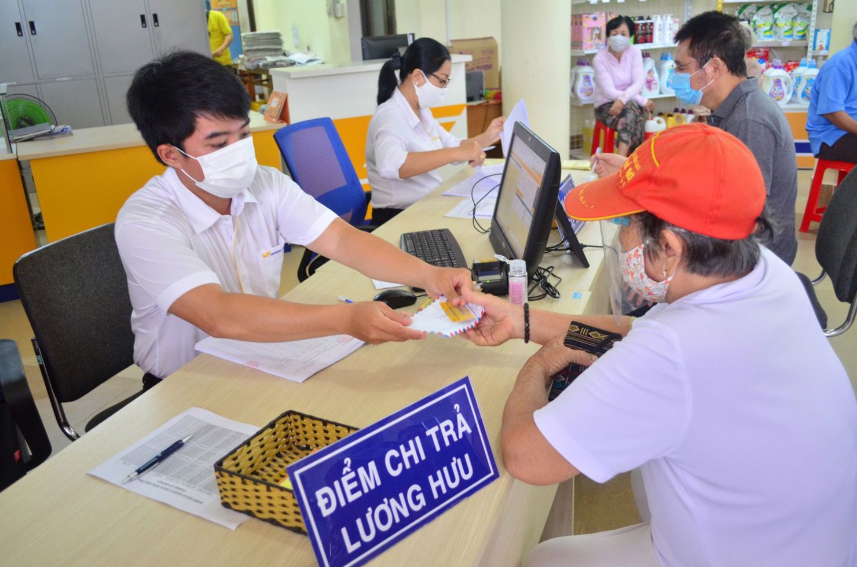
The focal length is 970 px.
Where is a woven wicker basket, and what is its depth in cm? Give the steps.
Location: (271, 464)
Endpoints: (233, 509), (319, 418)
Span in the image = sqrt((319 - 233)^2 + (509 - 418)^2) = 125 px
Actual span ≈ 16.5 cm
Distance from the camera = focal length * actual span / span in the image = 970 * 16.5 / 125 = 128.0 cm
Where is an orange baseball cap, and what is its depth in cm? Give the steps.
Location: (681, 184)
Endpoints: (567, 196), (764, 179)
Span in the image = sqrt((764 - 567)^2 + (196 - 179)^2) = 198 px
Actual span ≈ 23.8 cm
Distance from the camera = focal length * actual span / span in the image = 970 * 23.8 / 198 = 116.6 cm
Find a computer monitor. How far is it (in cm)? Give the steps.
Location: (525, 199)
Endpoints: (527, 273), (532, 133)
Span in the image = sqrt((532 - 527)^2 + (273 - 133)^2) = 140 px
Actual span ≈ 26.4 cm
Distance from the camera = focal length * actual span / span in the image = 970 * 26.4 / 140 = 182.9 cm
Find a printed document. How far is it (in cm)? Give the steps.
Location: (183, 464)
Endpoints: (89, 472), (257, 430)
Span in the image = sqrt((257 - 89)^2 + (472 - 430)^2) = 173 px
Actual span ≈ 23.7 cm
Distance from the camera = focal length * actual span / span in the image = 970 * 23.7 / 173 = 132.9 cm
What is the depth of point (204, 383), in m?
1.532
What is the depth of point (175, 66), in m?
1.661
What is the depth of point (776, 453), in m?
1.151
